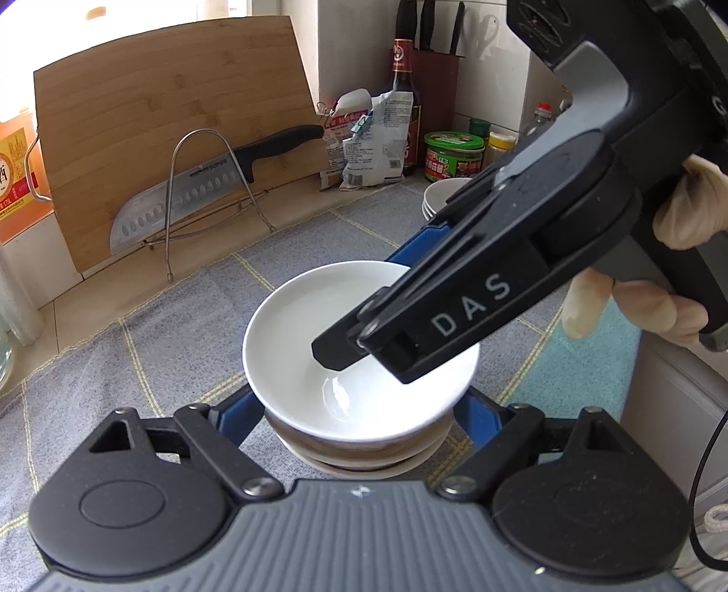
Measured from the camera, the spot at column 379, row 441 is 11.5cm away.
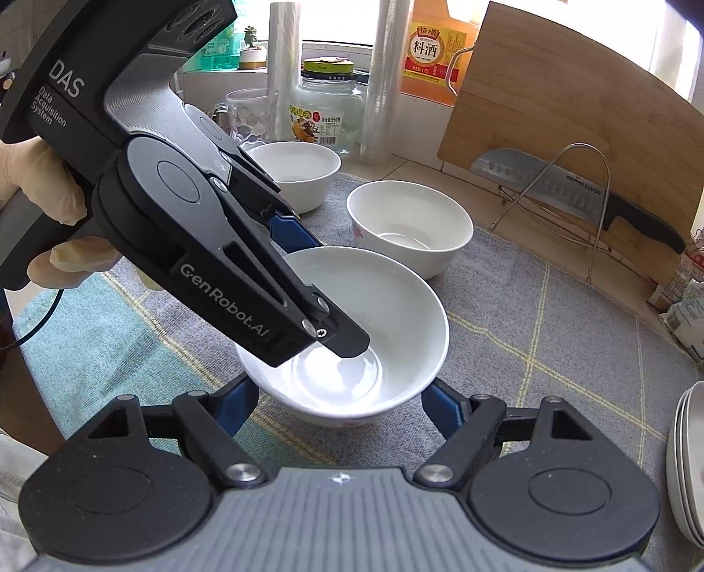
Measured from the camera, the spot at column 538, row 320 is 26.7cm away.
